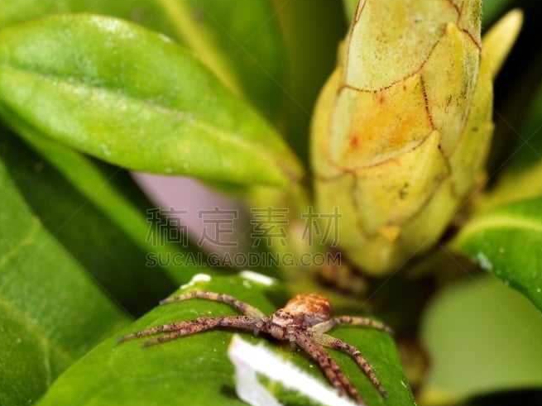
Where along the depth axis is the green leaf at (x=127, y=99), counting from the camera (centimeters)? about 7.5 cm
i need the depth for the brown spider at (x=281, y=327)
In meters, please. about 0.075 m
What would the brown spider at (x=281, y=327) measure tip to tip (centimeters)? about 1.7 cm
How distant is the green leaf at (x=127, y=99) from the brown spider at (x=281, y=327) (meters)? about 0.018 m
